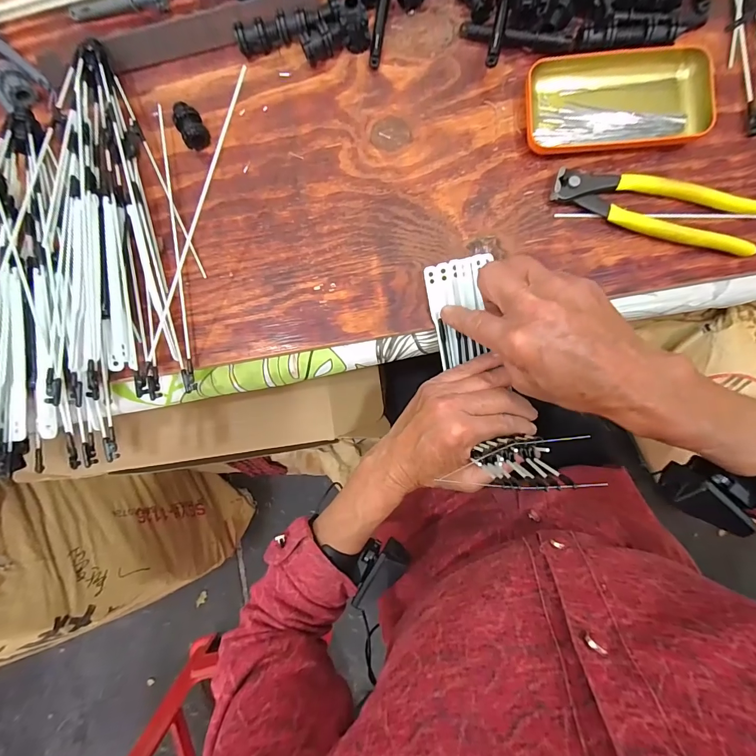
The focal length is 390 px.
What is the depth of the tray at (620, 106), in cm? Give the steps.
Opposite edges: (525, 107), (714, 92)
True size ~ 15.9 cm
Apparent size = sqrt((714 - 525)**2 + (107 - 92)**2) = 190 px
Distance = focal length * true size / apparent size = 390 * 15.9 / 190 = 32.6 cm
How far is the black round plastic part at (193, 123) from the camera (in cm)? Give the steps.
Opposite edges: (178, 101), (203, 150)
True size ~ 5.0 cm
Apparent size = sqrt((203 - 178)**2 + (150 - 101)**2) = 55 px
Distance = focal length * true size / apparent size = 390 * 5.0 / 55 = 35.5 cm
